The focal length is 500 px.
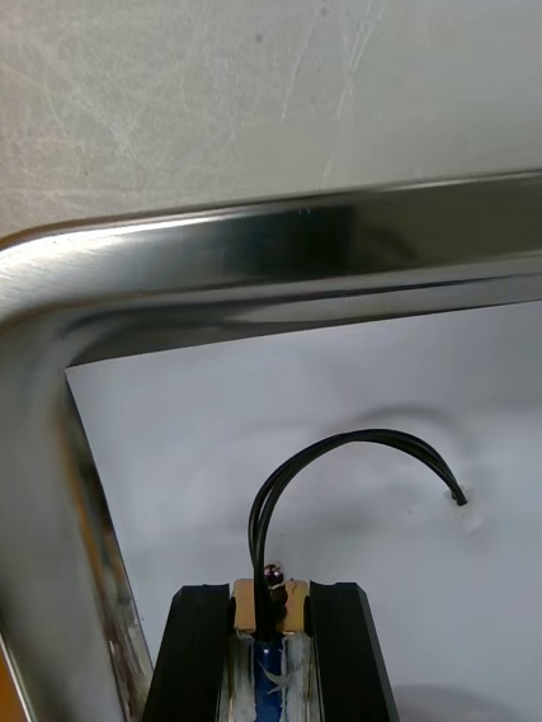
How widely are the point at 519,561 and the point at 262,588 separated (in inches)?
2.54

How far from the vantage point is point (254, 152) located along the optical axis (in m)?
0.096

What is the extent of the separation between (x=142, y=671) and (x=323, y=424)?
8.2 centimetres

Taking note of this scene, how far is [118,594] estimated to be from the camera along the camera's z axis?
0.388 ft

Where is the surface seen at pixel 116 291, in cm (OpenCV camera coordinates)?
(-2.2, -1.0, 7.2)

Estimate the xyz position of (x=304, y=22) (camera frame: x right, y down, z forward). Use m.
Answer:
(0.006, -0.061, 0.090)

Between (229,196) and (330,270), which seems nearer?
(330,270)

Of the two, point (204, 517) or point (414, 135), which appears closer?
point (414, 135)

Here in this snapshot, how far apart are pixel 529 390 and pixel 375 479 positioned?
38 mm

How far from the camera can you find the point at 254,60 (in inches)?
3.60

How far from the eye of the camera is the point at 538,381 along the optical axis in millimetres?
106

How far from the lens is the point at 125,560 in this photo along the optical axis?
0.118 metres

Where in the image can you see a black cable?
(349, 438)

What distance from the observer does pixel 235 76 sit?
0.303 ft

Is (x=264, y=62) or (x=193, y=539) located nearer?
(x=264, y=62)

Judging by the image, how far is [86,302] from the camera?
0.073 meters

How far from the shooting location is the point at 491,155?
0.313ft

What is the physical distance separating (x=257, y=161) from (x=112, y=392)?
56mm
